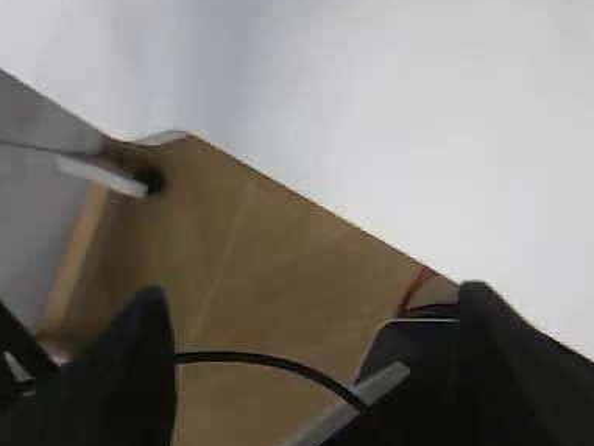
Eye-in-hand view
Q: Work out how far point (172, 47) is from the camera's viewpoint. Measure in mm.
A: 412 mm
Q: Depth reading at point (309, 304) (mm)?
A: 1229 mm
Q: Who's farther from the camera here, point (387, 198) or point (256, 69)?
A: point (256, 69)
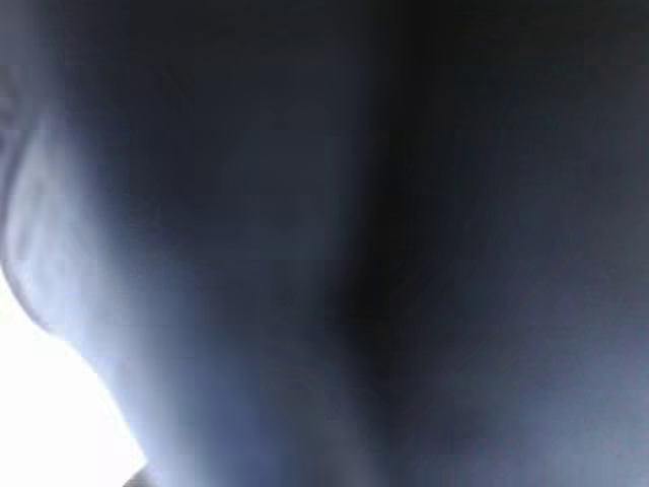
Q: Work out how far point (249, 375) is from the camera's viewpoint. Measure in mm.
A: 50 mm
Q: Depth reading at point (270, 408) (mm)?
A: 49 mm
